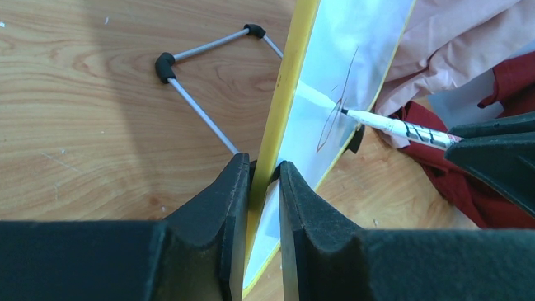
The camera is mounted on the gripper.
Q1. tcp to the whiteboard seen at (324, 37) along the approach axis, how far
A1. 19mm

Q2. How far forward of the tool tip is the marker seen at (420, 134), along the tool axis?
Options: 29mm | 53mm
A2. 53mm

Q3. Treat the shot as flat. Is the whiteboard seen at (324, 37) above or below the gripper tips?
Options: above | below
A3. above

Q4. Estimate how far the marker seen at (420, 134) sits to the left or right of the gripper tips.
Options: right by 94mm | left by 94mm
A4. right by 94mm

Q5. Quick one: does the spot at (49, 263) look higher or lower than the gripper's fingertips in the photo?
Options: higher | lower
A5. lower

